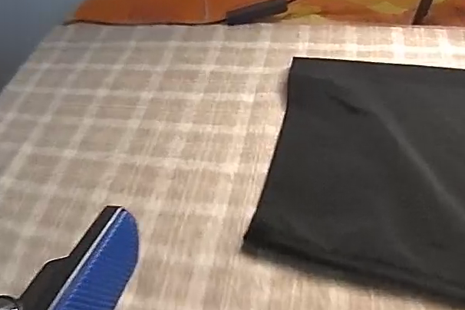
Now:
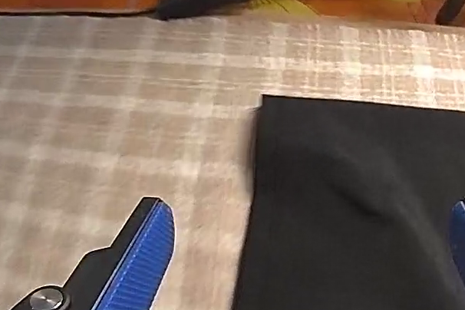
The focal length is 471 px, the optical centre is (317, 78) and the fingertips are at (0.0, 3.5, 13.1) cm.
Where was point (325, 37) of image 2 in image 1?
[335, 31]
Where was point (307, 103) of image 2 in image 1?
[321, 63]
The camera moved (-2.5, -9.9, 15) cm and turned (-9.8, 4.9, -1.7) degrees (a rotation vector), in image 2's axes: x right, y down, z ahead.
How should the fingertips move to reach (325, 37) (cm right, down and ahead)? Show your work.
In image 1: (335, 31)
Lens distortion: small
With the camera's turn undone = (335, 31) rotated by (9.8, -4.9, 1.7) degrees = (297, -53)
Parallax in y = -53 - 37 = -90 px
Pixels from centre = -53 - 78 = -131 px
Depth = (focal length * move down - pixels from centre * move ahead) / parallax = (471 * (-9.9) - (-131) * 15) / (-90) = (-4662.9 - (-1965)) / (-90) = -2697.9 / (-90) = 30.0 cm
Right of the camera = (x - centre x) * depth / focal length = (325 - 317) * 30.0 / 471 = 0.5 cm
Down from the camera = (y - centre y) * depth / focal length = (37 - 78) * 30.0 / 471 = -2.6 cm
From the fingertips = (right, down, depth) - fingertips = (0.5, -2.6, 30.0) - (0.0, 3.5, 13.1) = (0.5, -6.1, 16.9) cm
Between the fingers? no
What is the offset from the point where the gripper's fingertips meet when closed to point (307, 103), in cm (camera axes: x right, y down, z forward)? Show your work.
In image 1: (321, 63)
Lens distortion: small
With the camera's turn undone = (321, 63) rotated by (9.8, -4.9, 1.7) degrees = (282, -20)
Parallax in y = -20 - 103 = -123 px
Pixels from centre = -20 - 78 = -98 px
Depth = (focal length * move down - pixels from centre * move ahead) / parallax = (471 * (-9.9) - (-98) * 15) / (-123) = (-4662.9 - (-1470)) / (-123) = -3192.9 / (-123) = 26.0 cm
Right of the camera = (x - centre x) * depth / focal length = (307 - 317) * 26.0 / 471 = -0.6 cm
Down from the camera = (y - centre y) * depth / focal length = (103 - 78) * 26.0 / 471 = 1.4 cm
From the fingertips = (right, down, depth) - fingertips = (-0.6, 1.4, 26.0) - (0.0, 3.5, 13.1) = (-0.6, -2.1, 12.9) cm
Between the fingers? no
